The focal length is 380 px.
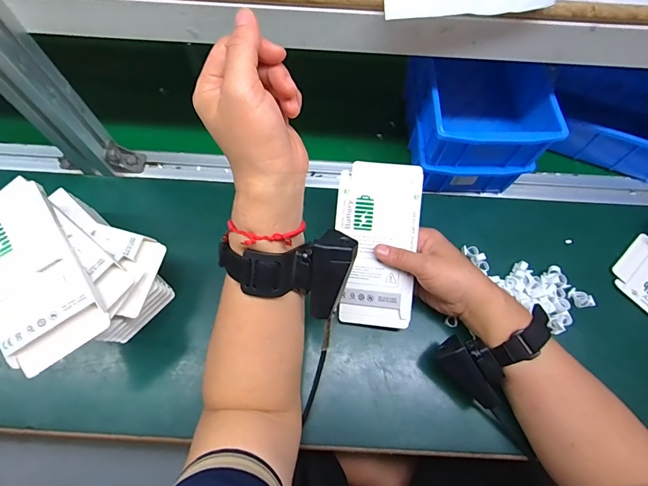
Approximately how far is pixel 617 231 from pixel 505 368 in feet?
0.84

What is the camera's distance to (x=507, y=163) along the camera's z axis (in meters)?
0.44

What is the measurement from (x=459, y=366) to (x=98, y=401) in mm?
362

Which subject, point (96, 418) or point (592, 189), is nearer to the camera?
point (96, 418)

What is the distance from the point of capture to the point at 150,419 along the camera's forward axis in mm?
384

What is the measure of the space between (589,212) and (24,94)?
63.7 cm

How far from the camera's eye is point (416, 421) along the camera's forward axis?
0.39 m

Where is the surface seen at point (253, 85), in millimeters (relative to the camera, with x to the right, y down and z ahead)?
(-44, -98, 236)

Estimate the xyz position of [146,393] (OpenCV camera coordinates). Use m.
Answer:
(-0.185, 0.157, 0.396)

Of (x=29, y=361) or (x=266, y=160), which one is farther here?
(x=29, y=361)

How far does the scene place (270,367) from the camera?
1.019 ft

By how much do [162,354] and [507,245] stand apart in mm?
425

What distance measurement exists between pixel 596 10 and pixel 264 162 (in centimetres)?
29.3

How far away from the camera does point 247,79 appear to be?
0.23 meters

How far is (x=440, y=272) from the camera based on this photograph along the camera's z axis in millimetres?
368

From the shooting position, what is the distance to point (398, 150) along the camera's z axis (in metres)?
0.51

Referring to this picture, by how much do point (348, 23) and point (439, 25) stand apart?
7.8 centimetres

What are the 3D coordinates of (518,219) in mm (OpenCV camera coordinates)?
(245, -29, 478)

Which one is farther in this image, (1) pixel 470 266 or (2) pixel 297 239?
(1) pixel 470 266

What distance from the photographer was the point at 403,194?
1.331ft

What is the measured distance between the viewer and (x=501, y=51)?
345mm

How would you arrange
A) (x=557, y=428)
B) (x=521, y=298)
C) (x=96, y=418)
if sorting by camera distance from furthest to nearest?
(x=521, y=298), (x=96, y=418), (x=557, y=428)

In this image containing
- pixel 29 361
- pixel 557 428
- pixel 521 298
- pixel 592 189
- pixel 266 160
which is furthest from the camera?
pixel 592 189
